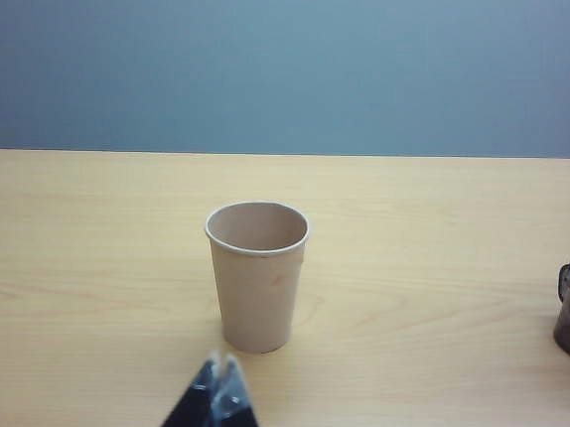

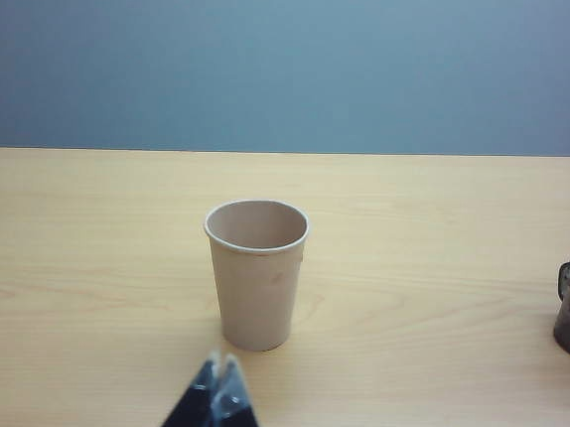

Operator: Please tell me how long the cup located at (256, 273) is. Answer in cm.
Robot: 10.9 cm
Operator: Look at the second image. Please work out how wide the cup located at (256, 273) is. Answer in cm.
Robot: 6.0 cm
